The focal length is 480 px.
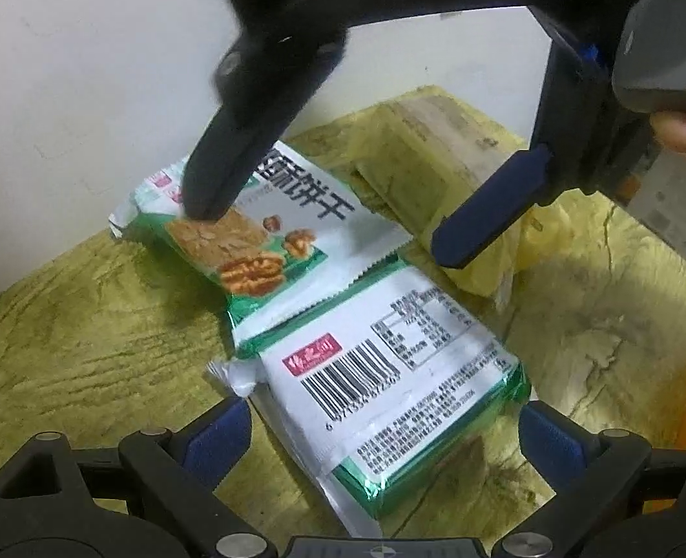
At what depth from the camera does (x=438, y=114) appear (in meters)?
0.235

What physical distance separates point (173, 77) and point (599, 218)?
10.30 inches

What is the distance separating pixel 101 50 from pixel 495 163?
0.178 m

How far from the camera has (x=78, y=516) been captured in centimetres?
6.1

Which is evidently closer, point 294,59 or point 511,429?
point 294,59

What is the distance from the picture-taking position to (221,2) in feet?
0.600

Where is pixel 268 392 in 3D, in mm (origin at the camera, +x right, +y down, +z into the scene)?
(-25, 37, 155)

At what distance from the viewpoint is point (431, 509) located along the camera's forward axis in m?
0.157

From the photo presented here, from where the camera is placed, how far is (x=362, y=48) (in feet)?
0.890

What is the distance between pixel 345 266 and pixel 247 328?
1.96 inches

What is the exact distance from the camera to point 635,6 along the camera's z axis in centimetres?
8.1

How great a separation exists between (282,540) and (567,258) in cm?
20.7

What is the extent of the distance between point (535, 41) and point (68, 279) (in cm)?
46.9

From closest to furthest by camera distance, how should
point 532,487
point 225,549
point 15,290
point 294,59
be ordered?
point 225,549
point 294,59
point 532,487
point 15,290

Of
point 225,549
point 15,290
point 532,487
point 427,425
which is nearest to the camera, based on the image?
point 225,549

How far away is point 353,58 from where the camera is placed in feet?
0.895

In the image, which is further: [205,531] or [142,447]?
[142,447]

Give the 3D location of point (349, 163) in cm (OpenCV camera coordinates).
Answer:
(0.3, -6.6, 27.3)

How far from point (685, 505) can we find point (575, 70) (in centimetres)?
12.0

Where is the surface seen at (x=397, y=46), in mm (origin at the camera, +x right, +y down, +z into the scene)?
(33, -153, 292)

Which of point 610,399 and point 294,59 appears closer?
point 294,59

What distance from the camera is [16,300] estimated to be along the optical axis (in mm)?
186

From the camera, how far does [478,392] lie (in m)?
0.153
